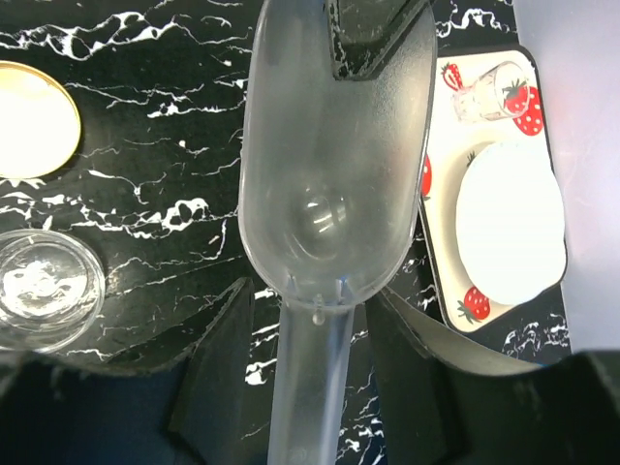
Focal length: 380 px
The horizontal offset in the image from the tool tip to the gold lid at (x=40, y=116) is 210 millimetres left.
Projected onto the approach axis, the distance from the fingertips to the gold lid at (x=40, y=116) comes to 178 millimetres.
